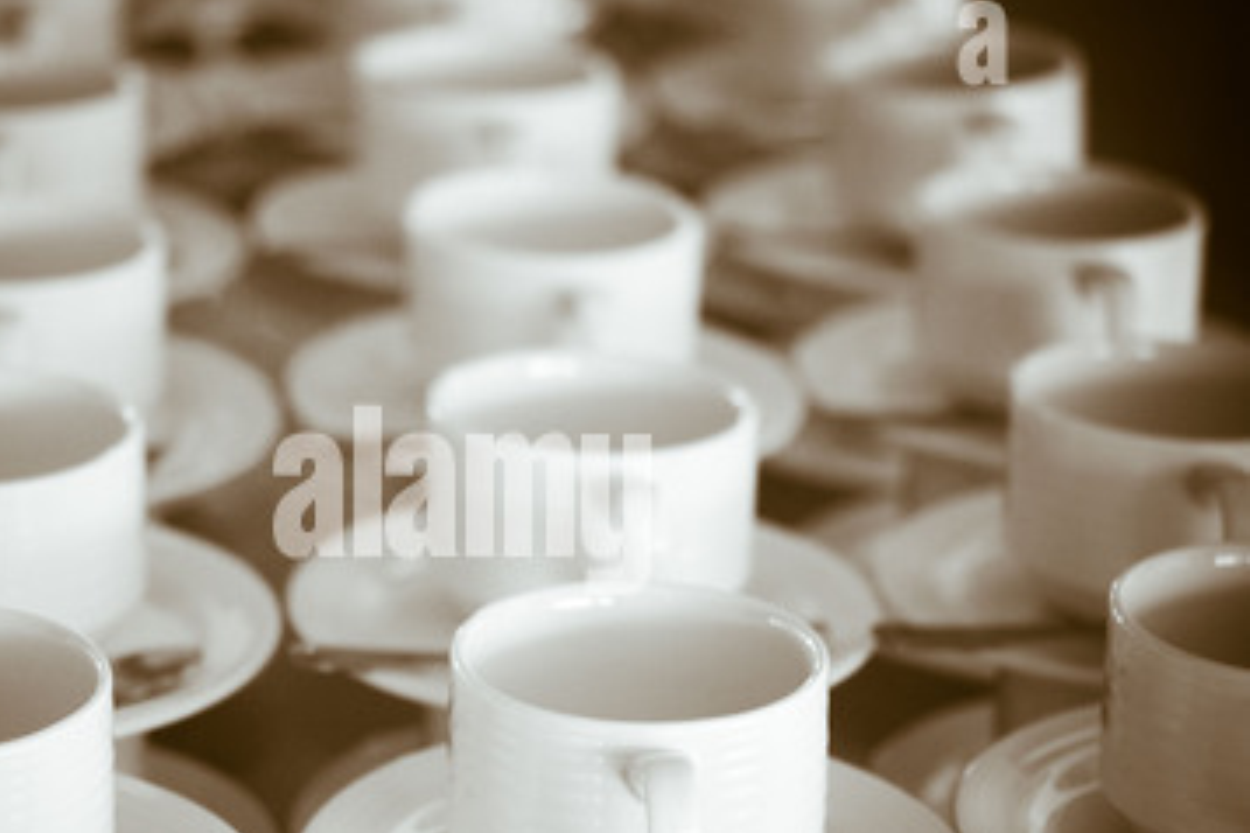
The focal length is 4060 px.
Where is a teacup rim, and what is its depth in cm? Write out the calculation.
Position in the image: (628, 593)
Edges: (453, 645), (831, 659)
Apparent size = √((831 - 453)² + (659 - 645)²) = 378 px
Real size ≈ 8.2 cm
Depth = focal length × real size / apparent size = 4060 × 8.2 / 378 = 88.1 cm
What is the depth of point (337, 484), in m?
1.16
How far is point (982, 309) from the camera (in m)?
1.17
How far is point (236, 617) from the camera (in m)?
1.02
